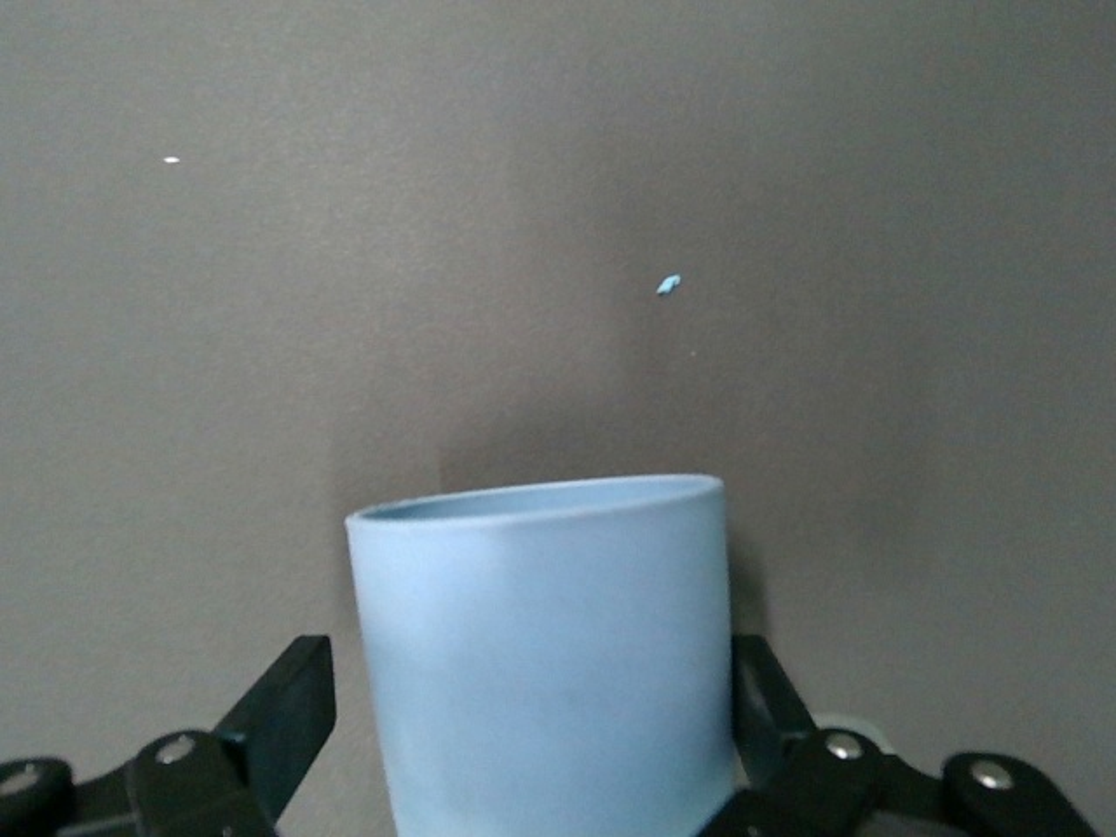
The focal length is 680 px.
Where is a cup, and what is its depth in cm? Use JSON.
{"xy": [544, 623], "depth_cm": 11.1}
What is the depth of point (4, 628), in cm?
18.1
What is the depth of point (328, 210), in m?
0.196
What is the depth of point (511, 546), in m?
0.111
